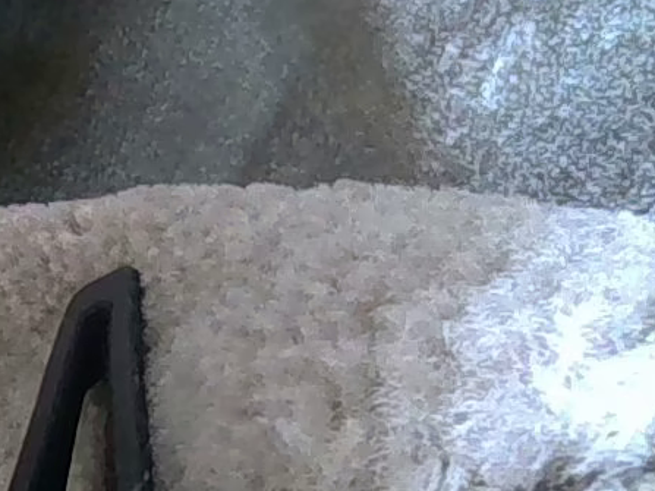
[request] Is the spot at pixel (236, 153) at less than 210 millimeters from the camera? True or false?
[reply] false
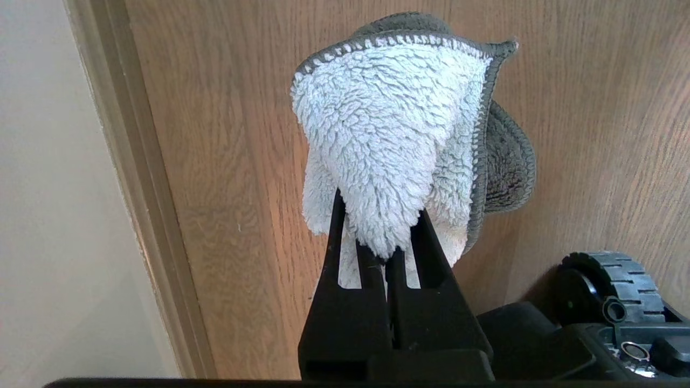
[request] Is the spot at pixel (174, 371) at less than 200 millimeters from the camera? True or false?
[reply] false
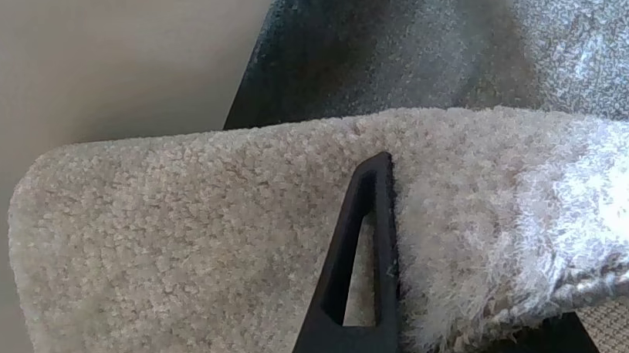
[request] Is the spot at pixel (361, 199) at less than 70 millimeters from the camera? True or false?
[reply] false
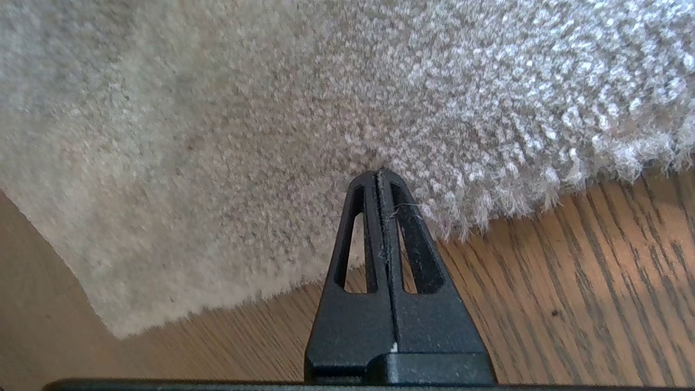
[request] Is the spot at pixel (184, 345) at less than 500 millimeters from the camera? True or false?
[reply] true
